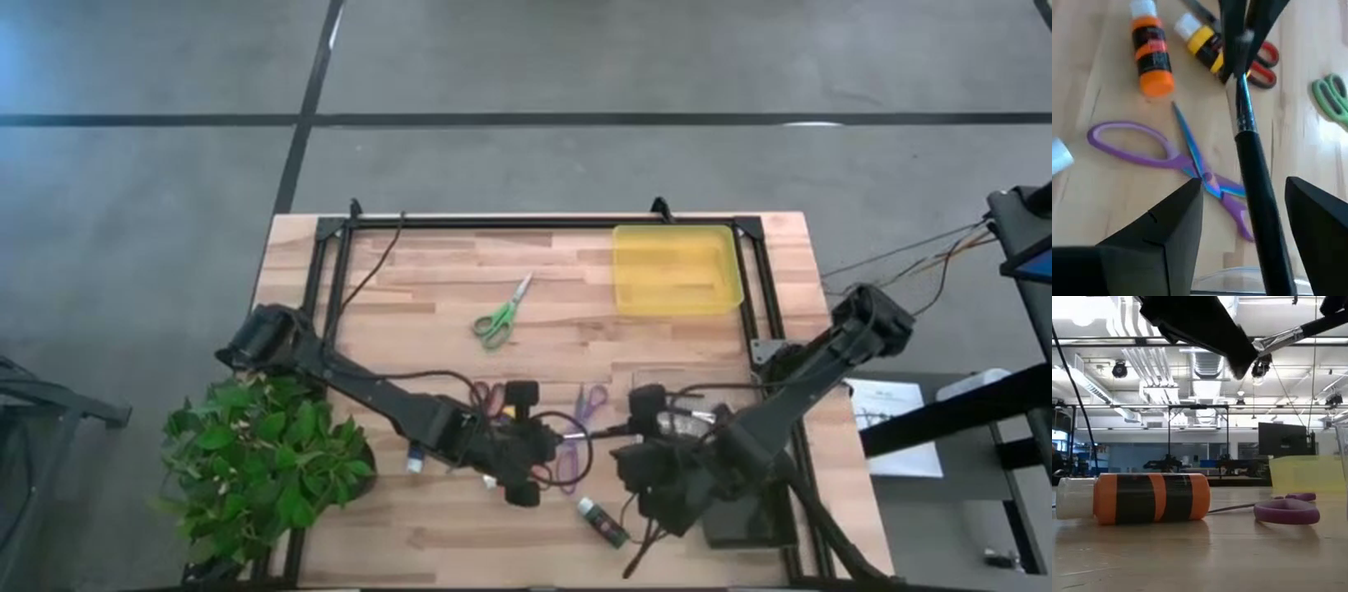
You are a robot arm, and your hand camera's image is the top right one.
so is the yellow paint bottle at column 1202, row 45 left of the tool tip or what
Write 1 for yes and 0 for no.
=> 1
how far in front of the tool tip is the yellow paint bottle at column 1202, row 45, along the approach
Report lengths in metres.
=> 0.226 metres
